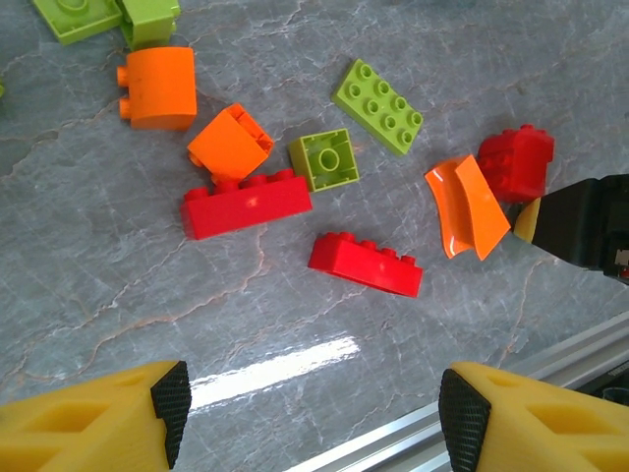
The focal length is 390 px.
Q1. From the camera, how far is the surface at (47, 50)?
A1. Somewhere near 0.183 meters.

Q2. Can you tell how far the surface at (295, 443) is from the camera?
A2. Approximately 0.238 meters.

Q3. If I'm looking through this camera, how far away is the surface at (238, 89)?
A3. About 0.223 meters from the camera.

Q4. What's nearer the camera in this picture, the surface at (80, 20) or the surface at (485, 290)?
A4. The surface at (80, 20), by the look of it.

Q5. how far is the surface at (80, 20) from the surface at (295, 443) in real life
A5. Looks like 0.257 meters.

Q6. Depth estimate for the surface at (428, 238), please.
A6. That's 0.285 meters.

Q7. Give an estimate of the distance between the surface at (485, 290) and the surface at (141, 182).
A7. Close to 0.264 meters.

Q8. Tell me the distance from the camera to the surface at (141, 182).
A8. The camera is 0.201 meters from the surface at (141, 182).

